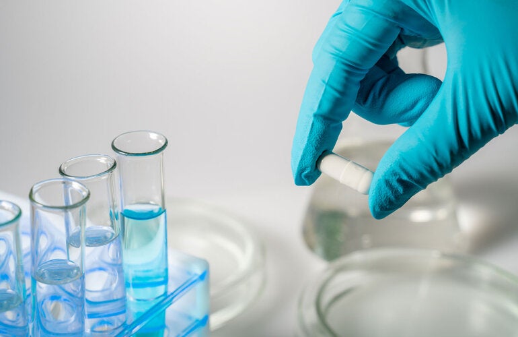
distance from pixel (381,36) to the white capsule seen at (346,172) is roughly 1.7 inches
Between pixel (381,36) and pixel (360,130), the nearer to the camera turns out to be pixel (381,36).
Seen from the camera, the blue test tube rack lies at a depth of 15.6 inches.
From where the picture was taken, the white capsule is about 14.6 inches away.
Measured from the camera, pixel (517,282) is 19.0 inches away.
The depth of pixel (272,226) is 21.4 inches.
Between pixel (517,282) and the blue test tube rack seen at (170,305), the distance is 6.3 inches.
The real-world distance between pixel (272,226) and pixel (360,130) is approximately 2.4 inches.
